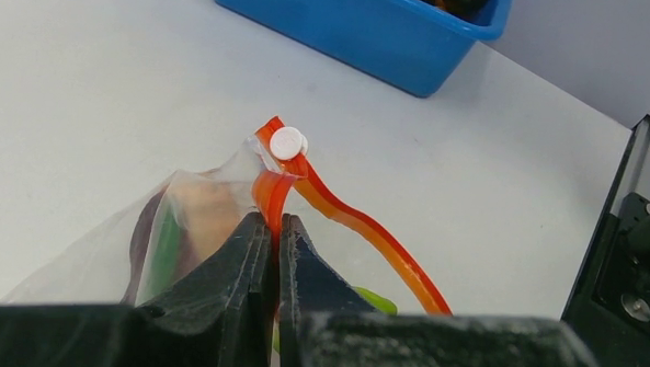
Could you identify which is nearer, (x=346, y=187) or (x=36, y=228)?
(x=36, y=228)

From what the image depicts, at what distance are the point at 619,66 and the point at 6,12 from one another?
82.5 centimetres

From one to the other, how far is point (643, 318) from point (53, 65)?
0.646m

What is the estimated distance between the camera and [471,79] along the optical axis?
687 mm

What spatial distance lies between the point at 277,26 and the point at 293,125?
0.174 m

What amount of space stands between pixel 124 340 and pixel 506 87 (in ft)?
2.426

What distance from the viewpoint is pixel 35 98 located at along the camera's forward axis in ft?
1.470

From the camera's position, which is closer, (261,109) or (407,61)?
(261,109)

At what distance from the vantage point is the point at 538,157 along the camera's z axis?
24.07 inches

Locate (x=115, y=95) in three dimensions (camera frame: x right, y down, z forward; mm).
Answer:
(-219, -91, 479)

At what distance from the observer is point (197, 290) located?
3.30 inches

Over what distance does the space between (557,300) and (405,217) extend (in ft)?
0.533

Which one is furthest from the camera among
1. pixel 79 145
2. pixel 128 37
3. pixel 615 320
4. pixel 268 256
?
pixel 128 37

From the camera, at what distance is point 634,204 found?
57.9 centimetres

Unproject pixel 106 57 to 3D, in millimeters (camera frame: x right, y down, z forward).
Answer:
(-245, -141, 513)

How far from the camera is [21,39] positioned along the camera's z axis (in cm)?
49.3

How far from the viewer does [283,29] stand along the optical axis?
2.029 ft

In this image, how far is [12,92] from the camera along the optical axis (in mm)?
445

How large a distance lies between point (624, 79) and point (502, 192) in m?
0.340

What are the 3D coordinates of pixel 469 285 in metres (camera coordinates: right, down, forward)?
(0.133, 0.094, 0.451)

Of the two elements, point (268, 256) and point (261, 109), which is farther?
point (261, 109)

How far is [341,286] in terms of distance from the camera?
8.9 cm

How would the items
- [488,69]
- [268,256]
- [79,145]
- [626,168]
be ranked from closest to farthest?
[268,256] → [79,145] → [626,168] → [488,69]
